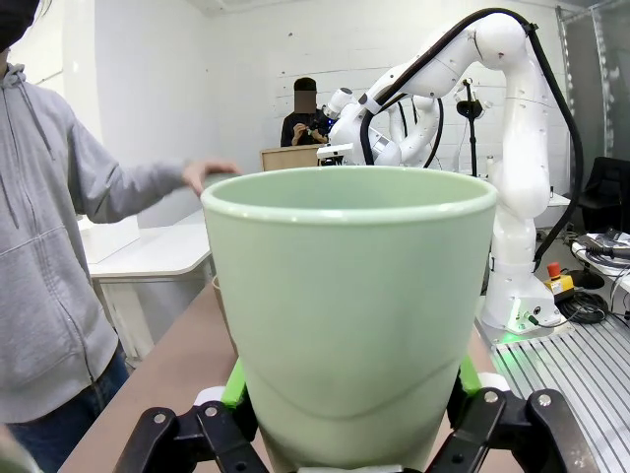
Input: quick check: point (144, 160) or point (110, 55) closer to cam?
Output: point (110, 55)
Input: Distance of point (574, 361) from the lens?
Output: 0.61 m
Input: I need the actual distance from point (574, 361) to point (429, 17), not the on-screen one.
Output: 3.39 m
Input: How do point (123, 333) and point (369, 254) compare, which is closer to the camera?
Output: point (369, 254)
